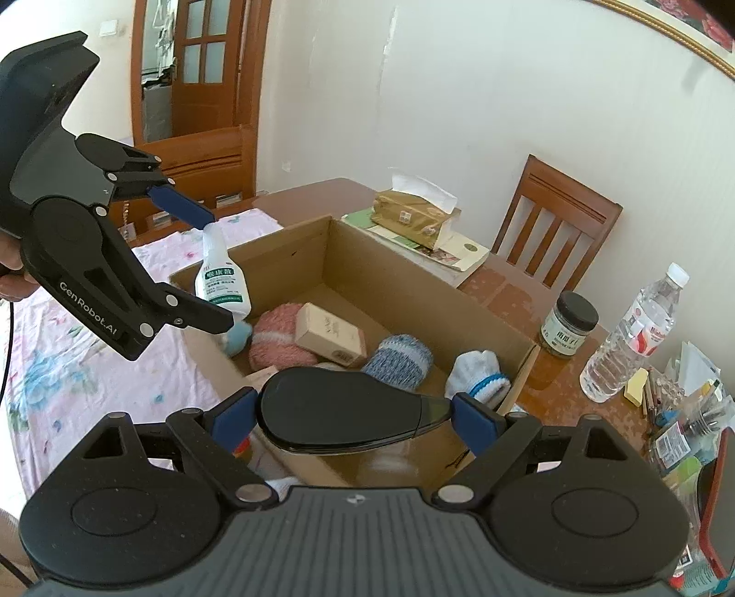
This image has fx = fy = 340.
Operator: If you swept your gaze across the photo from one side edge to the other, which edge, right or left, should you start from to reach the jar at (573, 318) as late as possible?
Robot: left
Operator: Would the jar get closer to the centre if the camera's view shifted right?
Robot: yes
